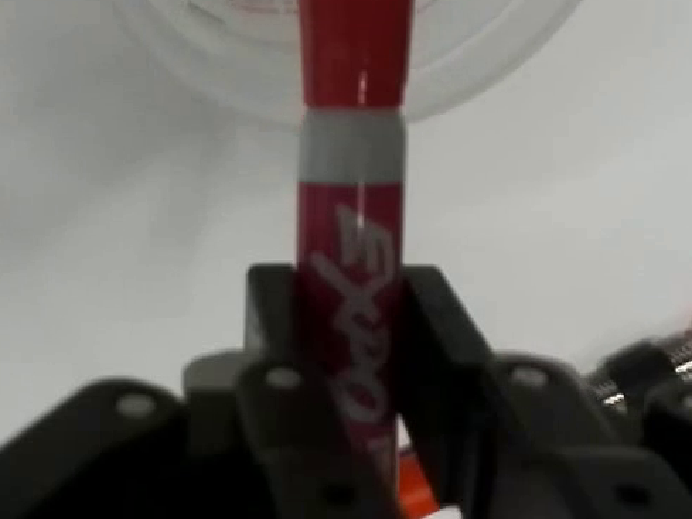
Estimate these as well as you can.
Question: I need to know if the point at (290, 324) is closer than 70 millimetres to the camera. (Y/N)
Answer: N.

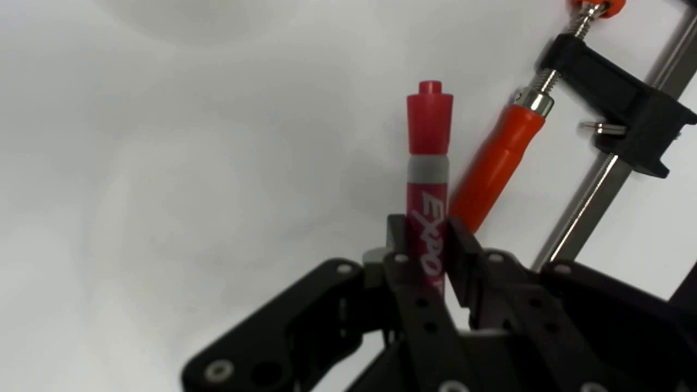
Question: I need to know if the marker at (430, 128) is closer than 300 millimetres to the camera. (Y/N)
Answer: Y.

